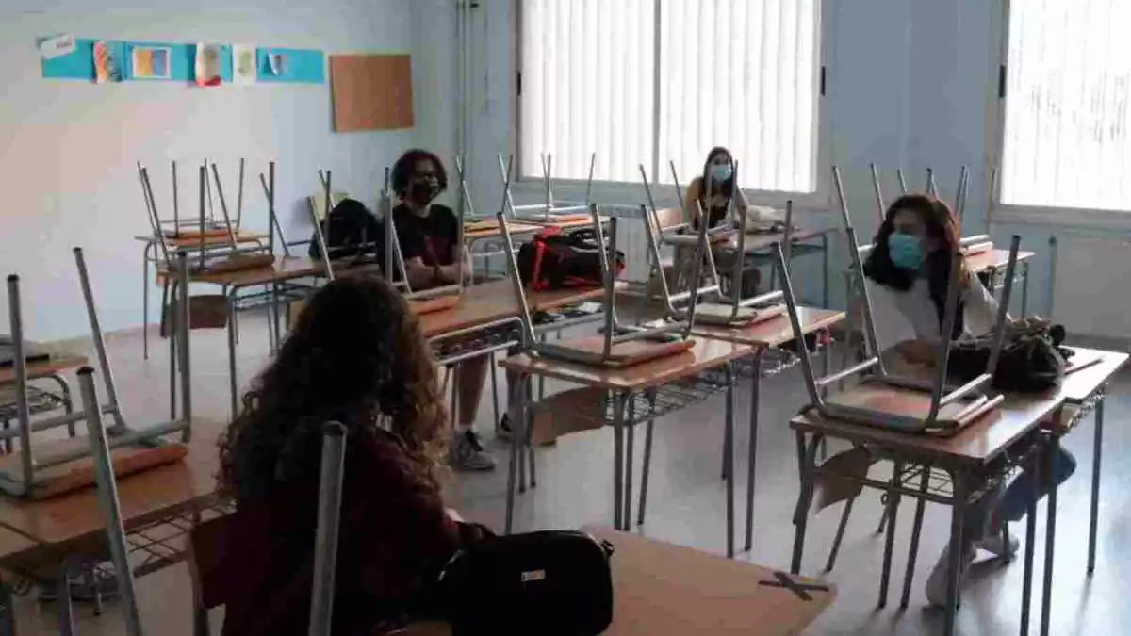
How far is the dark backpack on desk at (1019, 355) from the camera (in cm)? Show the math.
Edge pixels: (949, 352), (1072, 353)
Physical size ~ 27.3 cm
Apparent size = sqrt((1072 - 949)**2 + (353 - 352)**2) = 123 px
Focal length ~ 1180 px
Distance from the camera = focal length * physical size / apparent size = 1180 * 27.3 / 123 = 261.9 cm
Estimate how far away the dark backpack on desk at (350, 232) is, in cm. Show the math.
Edge pixels: (312, 237), (383, 237)
Physical size ~ 29.6 cm
Apparent size = 383 - 312 = 71 px
Distance from the camera = focal length * physical size / apparent size = 1180 * 29.6 / 71 = 491.9 cm
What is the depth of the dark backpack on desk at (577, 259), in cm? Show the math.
Edge pixels: (516, 262), (624, 254)
Physical size ~ 36.9 cm
Apparent size = sqrt((624 - 516)**2 + (262 - 254)**2) = 108 px
Distance from the camera = focal length * physical size / apparent size = 1180 * 36.9 / 108 = 403.2 cm
